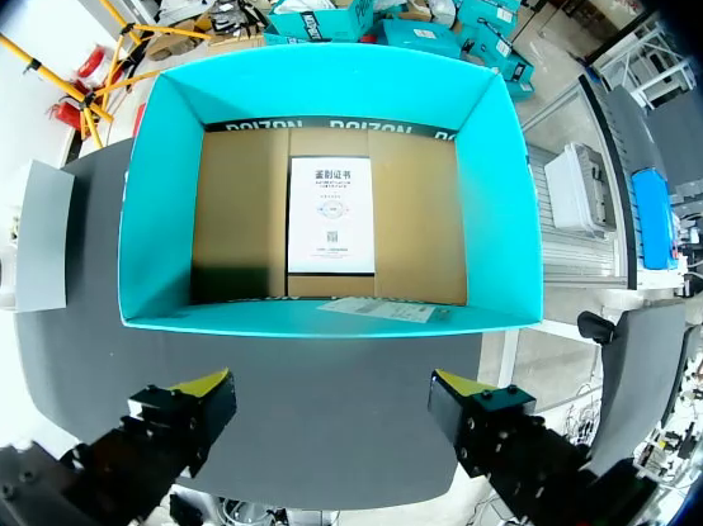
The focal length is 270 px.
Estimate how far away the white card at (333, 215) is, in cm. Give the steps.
Actual span ≈ 11.1 cm
Edge pixels: (288, 215), (372, 215)
Span in the image = 372 − 288 = 84 px
Distance from the camera = focal length × actual span / span in the image = 270 × 11.1 / 84 = 35.7 cm
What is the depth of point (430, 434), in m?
0.36
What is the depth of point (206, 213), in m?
0.34
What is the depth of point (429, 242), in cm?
34.6
